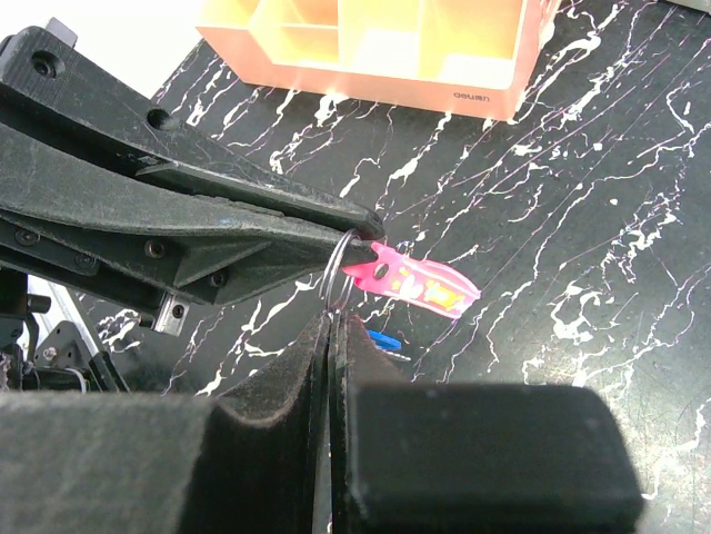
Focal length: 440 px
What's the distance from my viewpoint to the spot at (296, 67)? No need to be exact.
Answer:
Approx. 17 inches
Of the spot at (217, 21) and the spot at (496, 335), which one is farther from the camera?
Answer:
The spot at (217, 21)
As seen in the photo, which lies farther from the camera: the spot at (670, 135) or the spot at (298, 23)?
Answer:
The spot at (298, 23)
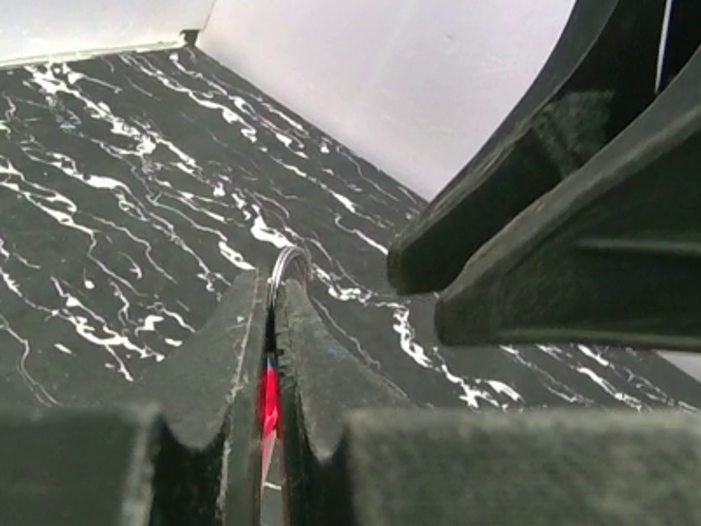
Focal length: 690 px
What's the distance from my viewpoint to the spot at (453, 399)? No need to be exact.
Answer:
Approx. 20 inches
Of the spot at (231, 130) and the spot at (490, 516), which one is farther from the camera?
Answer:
The spot at (231, 130)
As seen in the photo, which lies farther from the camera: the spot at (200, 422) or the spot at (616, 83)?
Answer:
The spot at (616, 83)
